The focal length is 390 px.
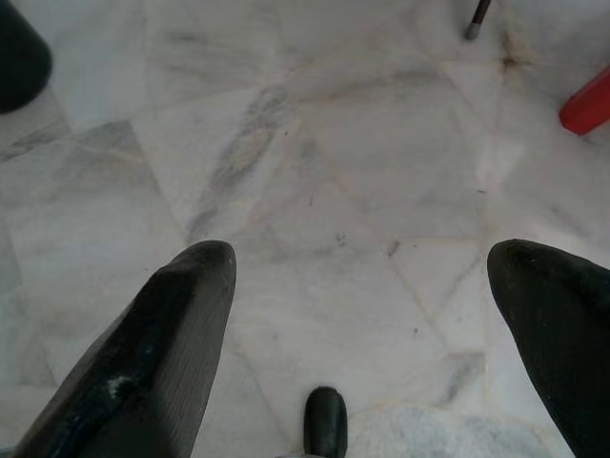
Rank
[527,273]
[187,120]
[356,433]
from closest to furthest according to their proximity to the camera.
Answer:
[527,273] → [356,433] → [187,120]

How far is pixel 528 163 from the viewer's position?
2.552ft

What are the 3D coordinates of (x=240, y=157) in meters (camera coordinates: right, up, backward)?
(-0.128, 0.136, -0.790)

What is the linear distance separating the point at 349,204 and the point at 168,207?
0.368m

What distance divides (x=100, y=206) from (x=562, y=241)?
926mm

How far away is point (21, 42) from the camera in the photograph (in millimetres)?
836

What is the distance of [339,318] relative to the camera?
2.277 feet

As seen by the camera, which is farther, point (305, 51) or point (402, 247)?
point (305, 51)

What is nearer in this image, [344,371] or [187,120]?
[344,371]

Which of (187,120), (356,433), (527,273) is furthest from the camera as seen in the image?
(187,120)

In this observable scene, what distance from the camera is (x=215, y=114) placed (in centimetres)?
81.8

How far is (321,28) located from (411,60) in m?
0.206

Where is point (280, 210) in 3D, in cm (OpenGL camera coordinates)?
(-4.4, 2.8, -75.5)

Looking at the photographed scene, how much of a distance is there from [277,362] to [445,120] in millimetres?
581

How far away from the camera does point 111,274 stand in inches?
31.17

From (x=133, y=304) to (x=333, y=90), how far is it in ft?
2.659

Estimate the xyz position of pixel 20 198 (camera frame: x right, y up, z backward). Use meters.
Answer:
(-0.624, 0.057, -0.856)

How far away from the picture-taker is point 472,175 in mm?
756

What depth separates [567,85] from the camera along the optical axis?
32.60 inches

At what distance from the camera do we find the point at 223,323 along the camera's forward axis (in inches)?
3.77

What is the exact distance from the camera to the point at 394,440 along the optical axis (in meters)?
0.644

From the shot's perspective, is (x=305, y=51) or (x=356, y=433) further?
(x=305, y=51)

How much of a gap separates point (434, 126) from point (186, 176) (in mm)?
520
